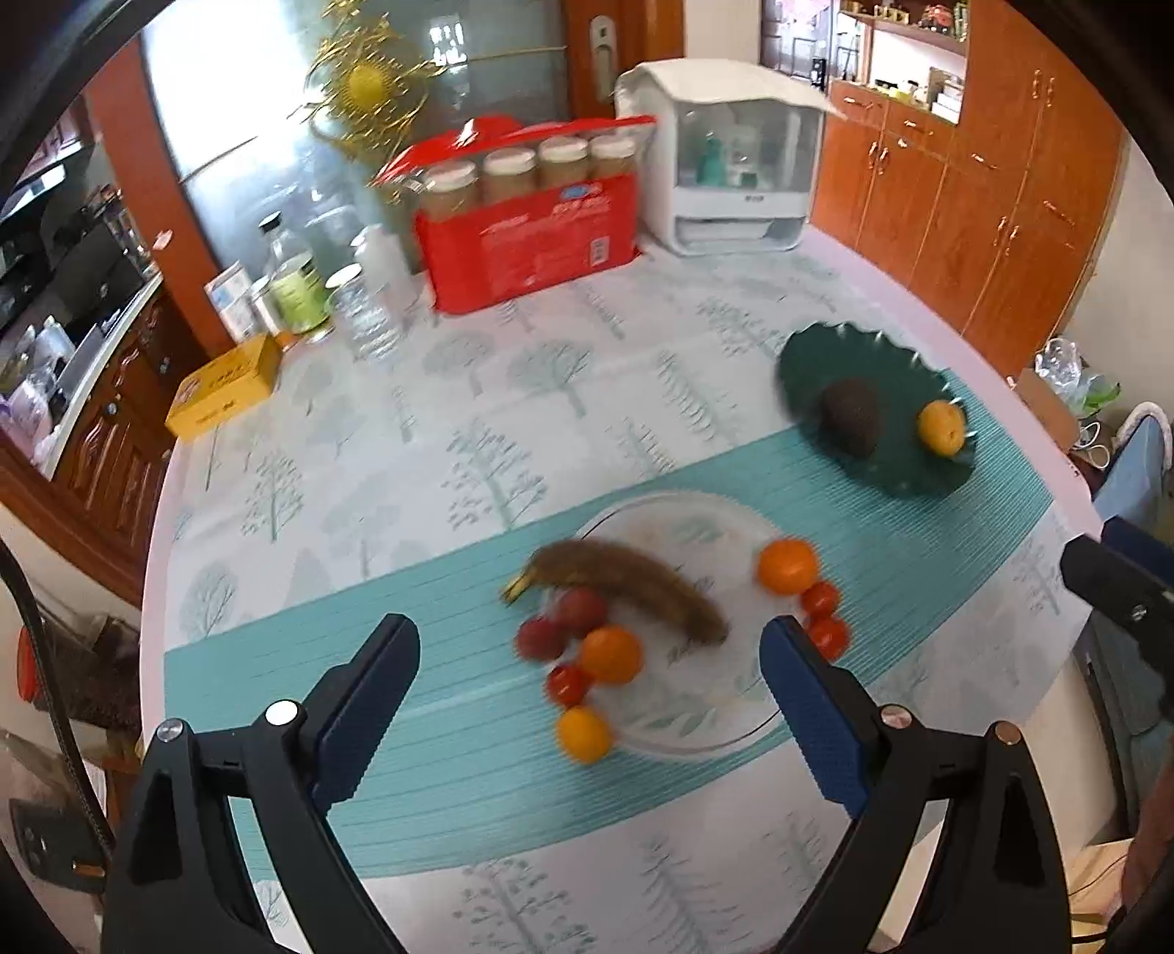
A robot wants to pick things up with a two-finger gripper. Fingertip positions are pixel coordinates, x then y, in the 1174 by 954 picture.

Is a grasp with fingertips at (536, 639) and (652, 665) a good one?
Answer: No

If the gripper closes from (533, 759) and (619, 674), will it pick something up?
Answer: No

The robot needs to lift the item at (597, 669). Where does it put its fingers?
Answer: [[532, 700], [660, 671]]

